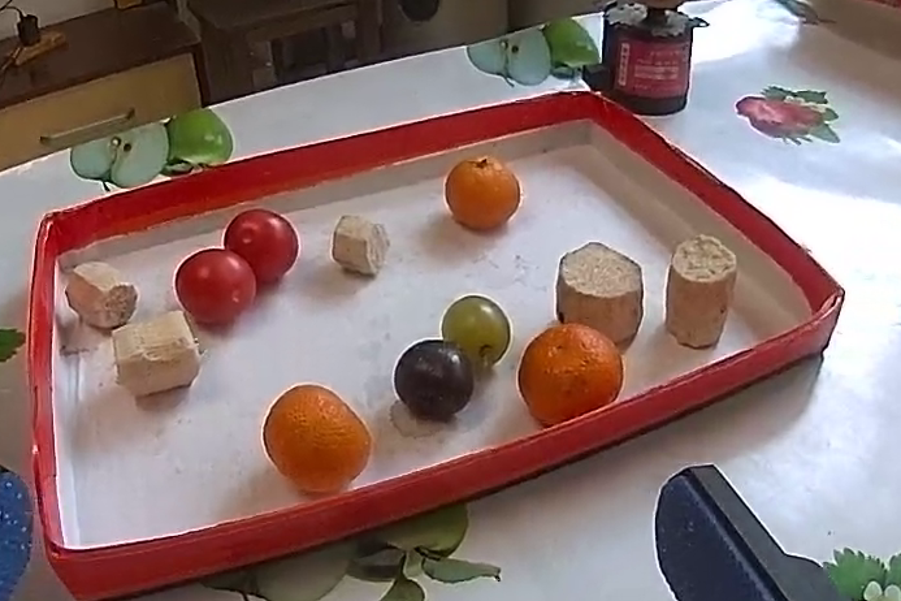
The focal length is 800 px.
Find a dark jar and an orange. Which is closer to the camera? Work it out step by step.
Dark jar: at (646, 51), depth ≈ 43.9 cm
Orange: at (315, 439), depth ≈ 24.1 cm
Compare the depths: 24.1 < 43.9
Closer to the camera: orange
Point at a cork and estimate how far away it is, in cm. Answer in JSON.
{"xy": [705, 268], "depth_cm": 27.7}
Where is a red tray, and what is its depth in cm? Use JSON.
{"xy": [156, 221], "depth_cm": 38.2}
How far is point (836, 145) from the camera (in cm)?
41.2
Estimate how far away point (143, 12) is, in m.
2.084
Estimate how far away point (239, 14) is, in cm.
161.0
